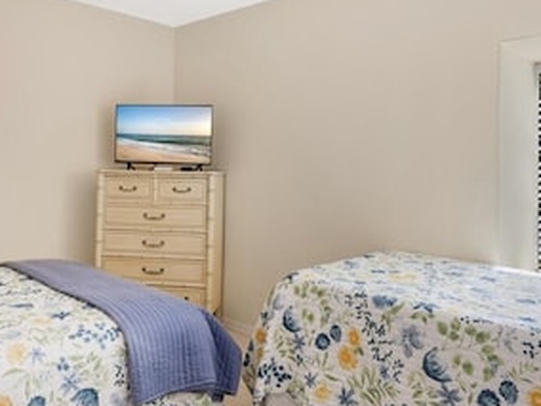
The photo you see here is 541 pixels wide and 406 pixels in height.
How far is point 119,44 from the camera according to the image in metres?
3.55

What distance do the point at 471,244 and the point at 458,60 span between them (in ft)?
3.08

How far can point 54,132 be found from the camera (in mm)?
3272

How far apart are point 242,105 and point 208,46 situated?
1.98 feet

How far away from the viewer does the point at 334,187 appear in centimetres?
305

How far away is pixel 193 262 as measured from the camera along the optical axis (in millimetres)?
3367

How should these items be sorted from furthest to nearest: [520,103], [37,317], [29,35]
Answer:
[29,35]
[520,103]
[37,317]

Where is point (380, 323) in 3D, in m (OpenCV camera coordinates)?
(0.38, 0.41, 1.80)

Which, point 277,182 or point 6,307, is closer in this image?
point 6,307

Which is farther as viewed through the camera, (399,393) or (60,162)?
(60,162)

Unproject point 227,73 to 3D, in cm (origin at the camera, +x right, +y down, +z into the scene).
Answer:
(-33, -98, 356)

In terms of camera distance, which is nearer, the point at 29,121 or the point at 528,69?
the point at 528,69

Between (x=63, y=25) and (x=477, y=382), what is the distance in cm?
318

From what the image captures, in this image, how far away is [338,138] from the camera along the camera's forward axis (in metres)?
3.00

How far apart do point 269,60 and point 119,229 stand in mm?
1546

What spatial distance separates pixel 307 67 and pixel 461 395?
2.13 metres

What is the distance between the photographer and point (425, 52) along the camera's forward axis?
2.62 m

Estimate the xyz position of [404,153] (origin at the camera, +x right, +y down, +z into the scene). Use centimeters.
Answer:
(73, -29, 274)

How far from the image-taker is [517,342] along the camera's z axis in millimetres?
1499

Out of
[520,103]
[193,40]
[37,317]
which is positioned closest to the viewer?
[37,317]

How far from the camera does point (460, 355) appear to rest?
1.61 m

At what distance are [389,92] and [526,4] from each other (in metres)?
0.77

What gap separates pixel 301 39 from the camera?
3.12 m
